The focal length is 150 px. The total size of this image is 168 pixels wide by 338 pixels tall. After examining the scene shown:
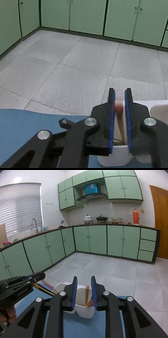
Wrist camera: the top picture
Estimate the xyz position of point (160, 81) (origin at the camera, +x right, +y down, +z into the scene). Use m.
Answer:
(0.689, -0.005, 1.242)

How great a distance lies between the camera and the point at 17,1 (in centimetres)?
139.1

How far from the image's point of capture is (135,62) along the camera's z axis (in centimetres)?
147.3

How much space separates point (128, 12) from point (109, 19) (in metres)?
0.251

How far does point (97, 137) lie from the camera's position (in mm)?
80

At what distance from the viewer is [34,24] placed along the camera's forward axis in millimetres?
1891

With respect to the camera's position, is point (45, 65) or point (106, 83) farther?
point (45, 65)

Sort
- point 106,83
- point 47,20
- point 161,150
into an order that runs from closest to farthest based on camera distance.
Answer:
1. point 161,150
2. point 106,83
3. point 47,20

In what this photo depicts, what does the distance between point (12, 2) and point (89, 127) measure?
170.4 cm

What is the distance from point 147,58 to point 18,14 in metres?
1.569

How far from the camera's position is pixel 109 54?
5.209 ft

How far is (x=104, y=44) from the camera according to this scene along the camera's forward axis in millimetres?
1770

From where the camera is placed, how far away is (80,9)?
5.591 ft

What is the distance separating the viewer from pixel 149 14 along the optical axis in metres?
1.450

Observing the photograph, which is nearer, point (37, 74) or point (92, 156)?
point (92, 156)

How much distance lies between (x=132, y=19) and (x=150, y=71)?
0.672m

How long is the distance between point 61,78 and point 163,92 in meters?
0.866

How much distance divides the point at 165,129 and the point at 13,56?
1692 millimetres

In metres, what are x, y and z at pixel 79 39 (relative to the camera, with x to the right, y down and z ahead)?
(-0.067, -0.553, 1.848)

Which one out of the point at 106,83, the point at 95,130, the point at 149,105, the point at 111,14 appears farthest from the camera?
the point at 111,14

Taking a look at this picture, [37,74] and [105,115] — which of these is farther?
[37,74]

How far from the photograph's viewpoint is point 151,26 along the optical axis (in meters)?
1.532

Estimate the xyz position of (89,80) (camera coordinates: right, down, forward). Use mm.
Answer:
(44, -30, 1258)
